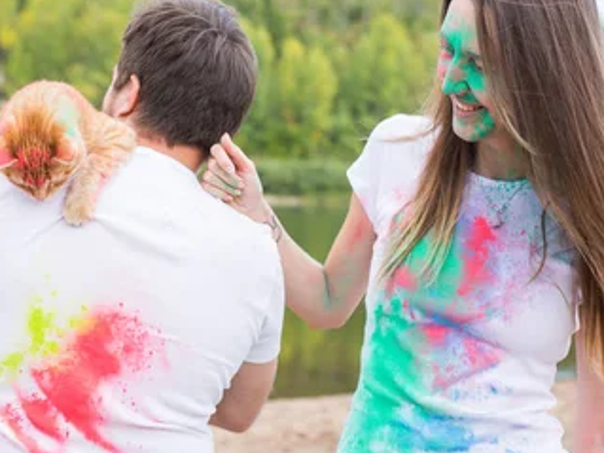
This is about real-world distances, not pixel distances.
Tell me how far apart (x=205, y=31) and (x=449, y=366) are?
0.65 m

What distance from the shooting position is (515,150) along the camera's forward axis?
2080mm

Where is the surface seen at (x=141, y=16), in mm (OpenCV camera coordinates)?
(-247, -323, 1883)

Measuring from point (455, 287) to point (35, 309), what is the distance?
71 cm

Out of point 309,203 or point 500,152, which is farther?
point 309,203

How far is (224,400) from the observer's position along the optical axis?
1960 millimetres

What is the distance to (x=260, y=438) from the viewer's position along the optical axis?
26.1ft

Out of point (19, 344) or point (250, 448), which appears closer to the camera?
point (19, 344)

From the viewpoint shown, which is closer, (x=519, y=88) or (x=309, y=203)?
(x=519, y=88)

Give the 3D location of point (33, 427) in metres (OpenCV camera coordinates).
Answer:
(-0.36, 0.27, 1.65)

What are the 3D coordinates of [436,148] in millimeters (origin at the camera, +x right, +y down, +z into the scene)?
(226, -131, 2093)

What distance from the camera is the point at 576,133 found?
1.94 metres

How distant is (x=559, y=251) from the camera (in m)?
2.05

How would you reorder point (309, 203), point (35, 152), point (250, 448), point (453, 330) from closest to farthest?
point (35, 152), point (453, 330), point (250, 448), point (309, 203)

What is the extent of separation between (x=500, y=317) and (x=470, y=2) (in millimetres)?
506

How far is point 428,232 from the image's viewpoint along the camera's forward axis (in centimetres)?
204

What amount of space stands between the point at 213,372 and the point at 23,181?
0.38 metres

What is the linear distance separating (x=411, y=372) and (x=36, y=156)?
0.71 metres

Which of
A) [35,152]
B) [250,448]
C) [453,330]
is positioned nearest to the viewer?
[35,152]

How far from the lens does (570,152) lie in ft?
6.42

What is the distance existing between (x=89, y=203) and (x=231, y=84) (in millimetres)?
335

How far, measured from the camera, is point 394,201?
2137 mm

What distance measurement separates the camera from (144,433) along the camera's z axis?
5.53 feet
